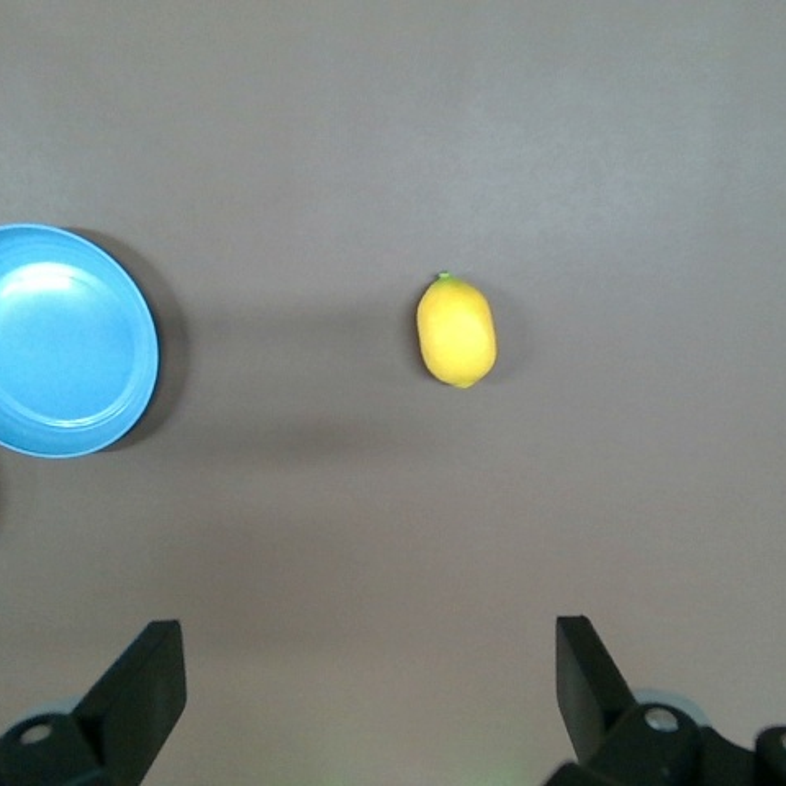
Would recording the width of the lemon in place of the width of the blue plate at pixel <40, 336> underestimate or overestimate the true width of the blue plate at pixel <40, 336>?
underestimate
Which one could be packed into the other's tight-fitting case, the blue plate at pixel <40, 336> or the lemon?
the lemon
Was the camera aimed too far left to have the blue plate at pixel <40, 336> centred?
no
